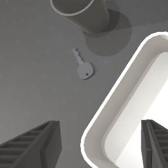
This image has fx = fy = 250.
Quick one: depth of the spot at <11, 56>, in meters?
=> Somewhere near 0.464 meters.
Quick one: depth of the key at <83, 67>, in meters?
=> Somewhere near 0.398 meters.
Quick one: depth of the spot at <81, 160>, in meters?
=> Somewhere near 0.368 meters.
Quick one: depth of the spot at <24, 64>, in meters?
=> Somewhere near 0.448 meters.
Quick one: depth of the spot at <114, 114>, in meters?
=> Somewhere near 0.349 meters.
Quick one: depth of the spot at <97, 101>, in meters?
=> Somewhere near 0.379 meters.
